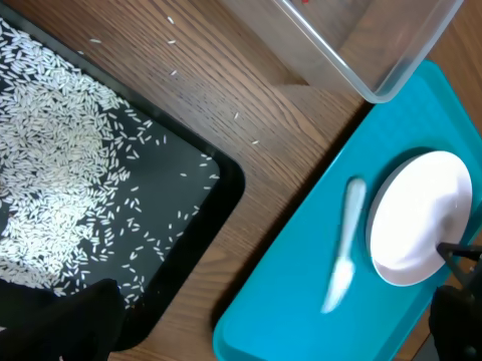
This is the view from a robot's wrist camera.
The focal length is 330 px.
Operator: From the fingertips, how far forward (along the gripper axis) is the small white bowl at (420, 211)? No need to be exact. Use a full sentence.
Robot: Ignoring sideways offset, the small white bowl at (420, 211) is ahead of the fingertips along the tool axis by 30 cm.
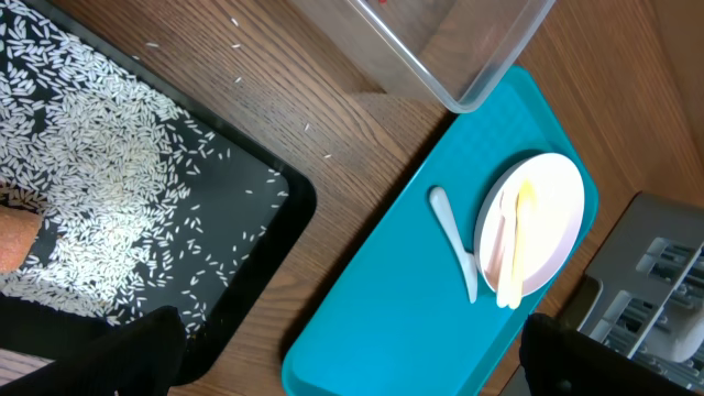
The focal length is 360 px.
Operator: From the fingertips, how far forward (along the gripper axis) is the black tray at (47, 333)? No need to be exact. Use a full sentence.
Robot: Ignoring sideways offset, the black tray at (47, 333) is ahead of the fingertips along the tool axis by 10 cm.
